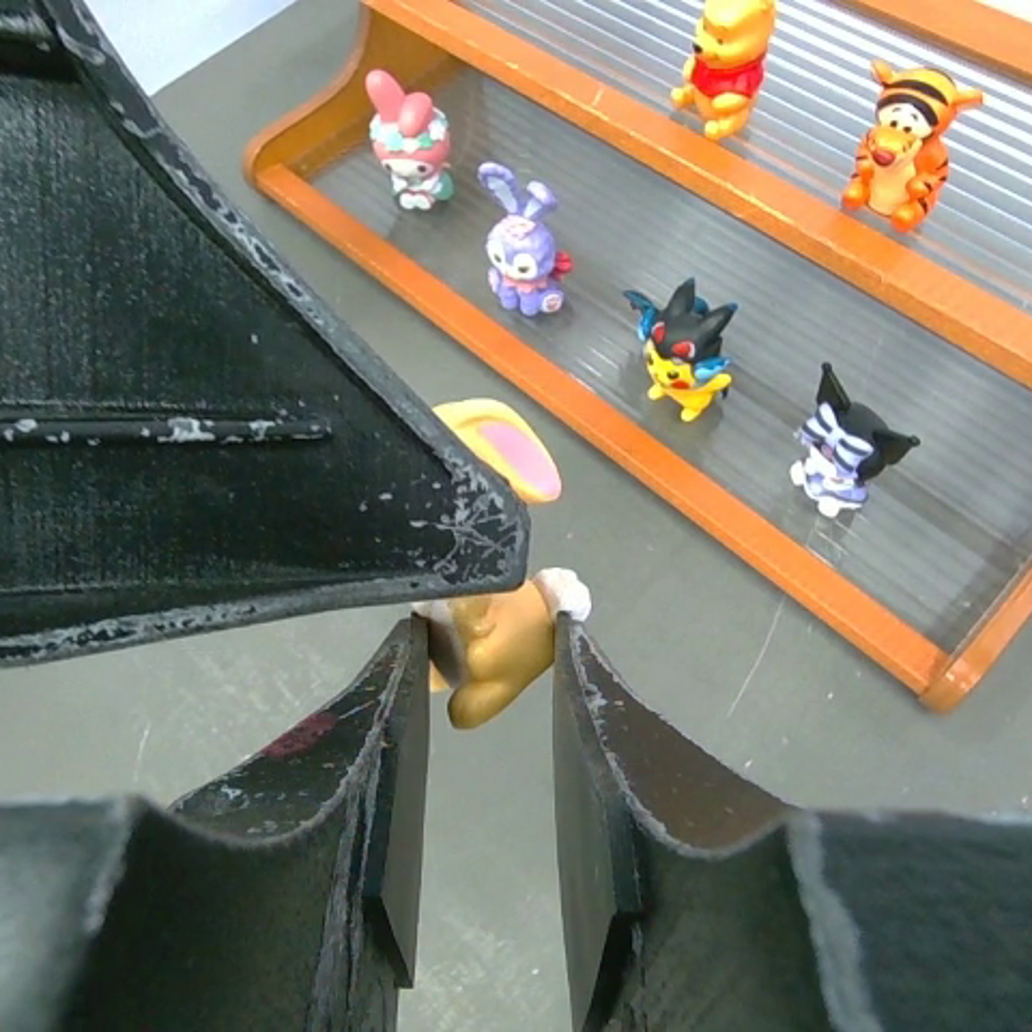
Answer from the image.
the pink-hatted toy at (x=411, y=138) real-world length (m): 0.064
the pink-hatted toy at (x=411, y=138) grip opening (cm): 4.1
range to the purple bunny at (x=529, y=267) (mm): 422
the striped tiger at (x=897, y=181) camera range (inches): 10.7
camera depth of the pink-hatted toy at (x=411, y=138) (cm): 45.7
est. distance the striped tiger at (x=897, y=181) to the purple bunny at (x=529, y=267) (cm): 19.1
